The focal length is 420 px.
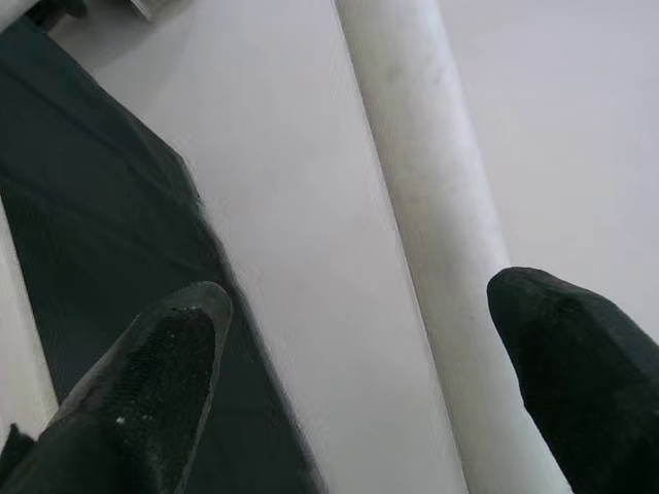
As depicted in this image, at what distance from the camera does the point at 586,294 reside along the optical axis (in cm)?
7.4

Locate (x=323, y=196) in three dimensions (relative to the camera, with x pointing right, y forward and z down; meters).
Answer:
(-0.018, 0.759, -0.089)

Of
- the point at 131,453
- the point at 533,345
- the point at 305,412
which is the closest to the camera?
the point at 131,453

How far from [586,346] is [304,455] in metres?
0.581

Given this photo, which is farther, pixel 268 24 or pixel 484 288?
pixel 268 24

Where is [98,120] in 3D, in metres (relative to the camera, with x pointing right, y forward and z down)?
(-0.432, 0.763, -0.228)

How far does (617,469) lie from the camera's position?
0.203 ft

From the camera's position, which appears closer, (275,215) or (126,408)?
(126,408)

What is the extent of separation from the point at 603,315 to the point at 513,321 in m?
0.021

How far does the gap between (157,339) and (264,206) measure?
0.728m

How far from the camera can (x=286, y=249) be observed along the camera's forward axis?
0.757 m

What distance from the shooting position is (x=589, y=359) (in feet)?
0.219

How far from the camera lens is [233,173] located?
813 millimetres

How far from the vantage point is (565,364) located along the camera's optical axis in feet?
0.235

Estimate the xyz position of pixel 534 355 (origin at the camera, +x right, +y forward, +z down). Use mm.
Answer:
(39, 80, 21)

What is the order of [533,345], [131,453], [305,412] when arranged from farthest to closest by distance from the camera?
[305,412] → [533,345] → [131,453]

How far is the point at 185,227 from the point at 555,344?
731mm

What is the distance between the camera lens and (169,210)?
28.90 inches

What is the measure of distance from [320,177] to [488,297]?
0.678 meters

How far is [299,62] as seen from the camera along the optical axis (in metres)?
0.783

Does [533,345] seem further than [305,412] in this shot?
No

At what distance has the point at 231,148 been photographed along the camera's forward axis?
82.4 centimetres

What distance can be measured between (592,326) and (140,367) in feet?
0.236
